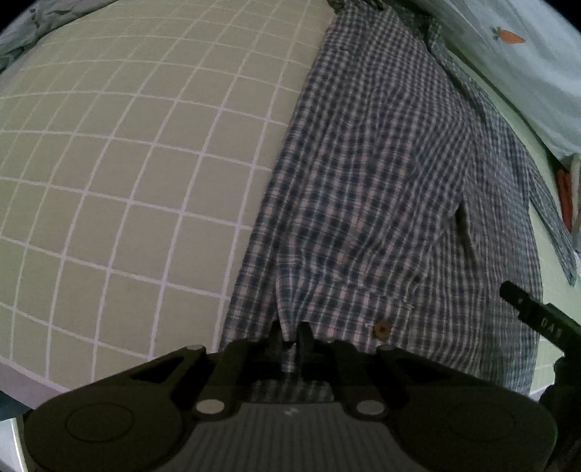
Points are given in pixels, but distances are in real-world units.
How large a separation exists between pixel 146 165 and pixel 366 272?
16.9 centimetres

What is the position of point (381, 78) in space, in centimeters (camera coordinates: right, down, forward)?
(9.3, -19.4, 21.3)

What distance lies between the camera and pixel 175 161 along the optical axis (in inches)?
6.53

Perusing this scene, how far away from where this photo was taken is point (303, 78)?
211 mm

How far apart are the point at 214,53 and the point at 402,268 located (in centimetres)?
25.3

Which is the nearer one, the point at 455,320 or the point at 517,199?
the point at 455,320

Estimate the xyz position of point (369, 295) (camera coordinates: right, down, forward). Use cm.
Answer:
(5.3, 1.6, 17.6)

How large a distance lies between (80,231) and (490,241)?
38.8cm

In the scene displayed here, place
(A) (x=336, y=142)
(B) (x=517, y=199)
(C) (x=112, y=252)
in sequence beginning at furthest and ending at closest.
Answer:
(B) (x=517, y=199) > (A) (x=336, y=142) > (C) (x=112, y=252)

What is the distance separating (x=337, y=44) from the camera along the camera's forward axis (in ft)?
0.704

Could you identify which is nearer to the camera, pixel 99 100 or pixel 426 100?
pixel 99 100

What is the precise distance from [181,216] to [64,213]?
0.293 feet

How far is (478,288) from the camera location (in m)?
0.215

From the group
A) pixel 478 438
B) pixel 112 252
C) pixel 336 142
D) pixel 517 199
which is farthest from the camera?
pixel 517 199

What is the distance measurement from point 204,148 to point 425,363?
18.4cm

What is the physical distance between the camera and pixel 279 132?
19.3 cm

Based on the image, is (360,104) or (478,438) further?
(360,104)

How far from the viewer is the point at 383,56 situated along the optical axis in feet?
0.717

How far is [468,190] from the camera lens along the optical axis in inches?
9.10

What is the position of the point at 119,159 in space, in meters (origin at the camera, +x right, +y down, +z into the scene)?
(-0.119, -0.078, 0.153)

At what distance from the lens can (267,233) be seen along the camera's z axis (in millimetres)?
166

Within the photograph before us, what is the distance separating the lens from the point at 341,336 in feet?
0.543

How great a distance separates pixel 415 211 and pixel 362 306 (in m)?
0.091
